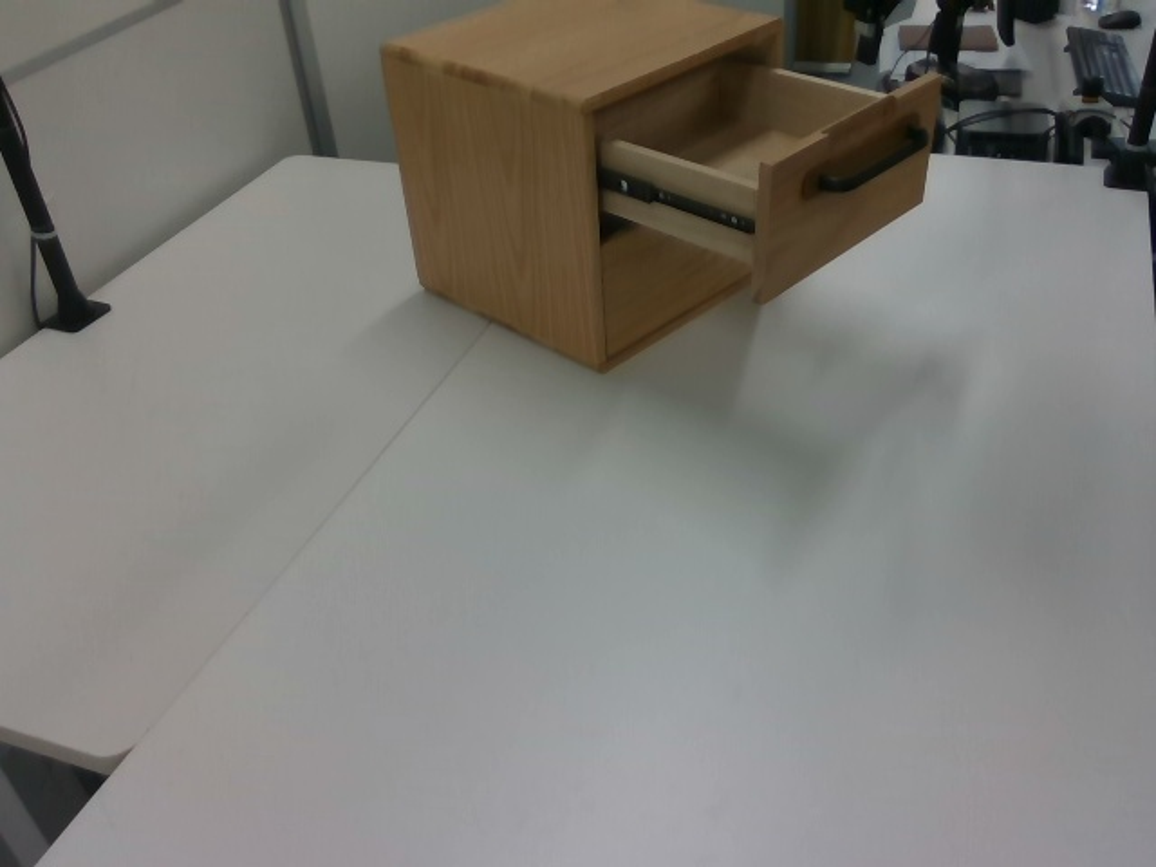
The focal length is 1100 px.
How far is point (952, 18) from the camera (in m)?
1.031
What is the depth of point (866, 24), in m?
0.992
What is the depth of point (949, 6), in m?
1.032
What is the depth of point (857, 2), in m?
0.978
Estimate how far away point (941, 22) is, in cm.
104.3
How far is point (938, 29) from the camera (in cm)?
104.9
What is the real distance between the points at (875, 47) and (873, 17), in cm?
2.8
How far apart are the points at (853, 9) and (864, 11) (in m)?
0.013
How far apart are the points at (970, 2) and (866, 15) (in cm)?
13.3
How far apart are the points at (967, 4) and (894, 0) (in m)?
0.095
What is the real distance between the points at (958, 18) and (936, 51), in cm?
3.6
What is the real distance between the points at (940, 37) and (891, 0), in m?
0.098
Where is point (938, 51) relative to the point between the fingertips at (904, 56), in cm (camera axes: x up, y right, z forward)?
1.1, 3.8, 1.7
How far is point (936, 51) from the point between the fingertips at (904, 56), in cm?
4.3
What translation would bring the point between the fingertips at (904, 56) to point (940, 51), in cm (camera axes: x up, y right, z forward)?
1.0, 3.9, 1.5
